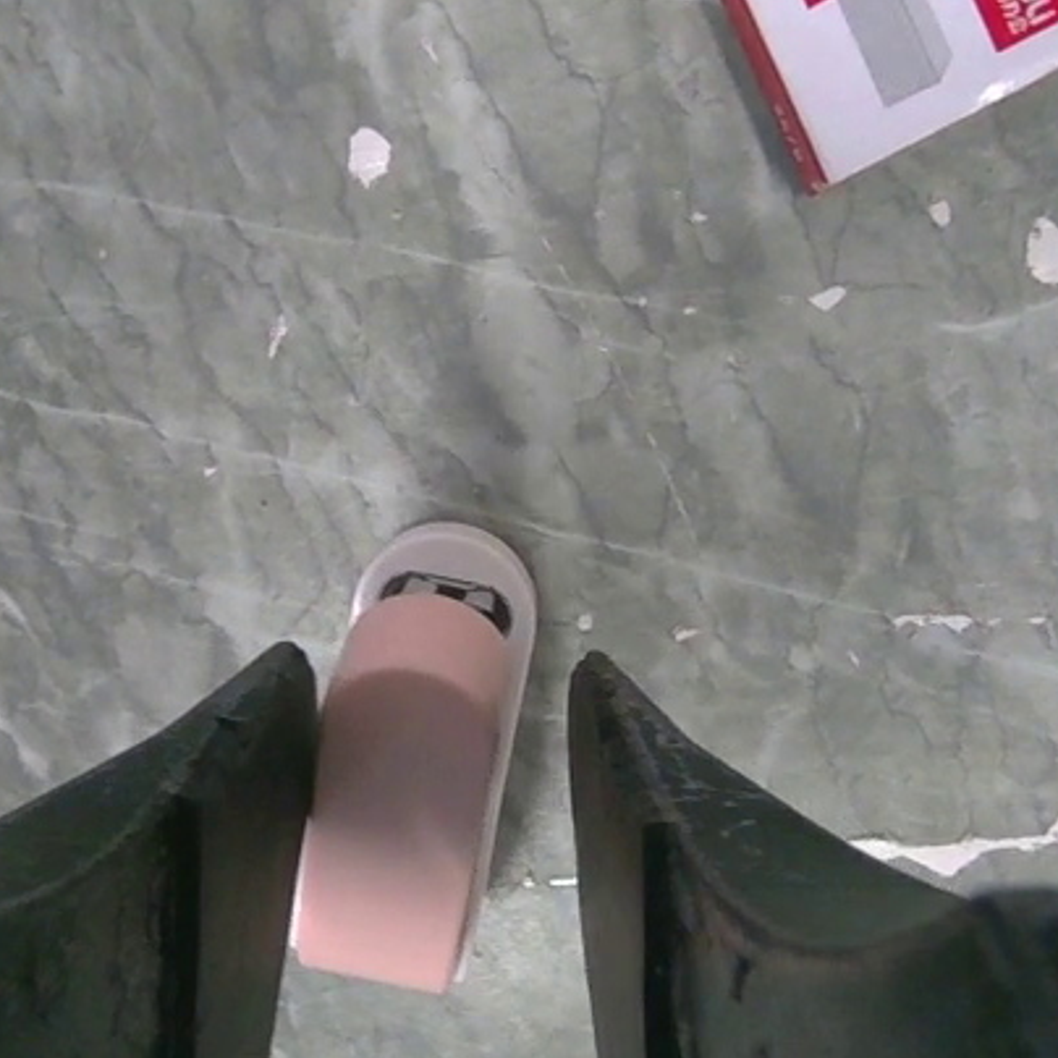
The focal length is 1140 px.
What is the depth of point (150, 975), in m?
0.073
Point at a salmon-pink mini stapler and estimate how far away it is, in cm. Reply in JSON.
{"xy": [409, 800], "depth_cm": 12.8}
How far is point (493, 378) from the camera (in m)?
0.167
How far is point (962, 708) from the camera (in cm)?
16.4
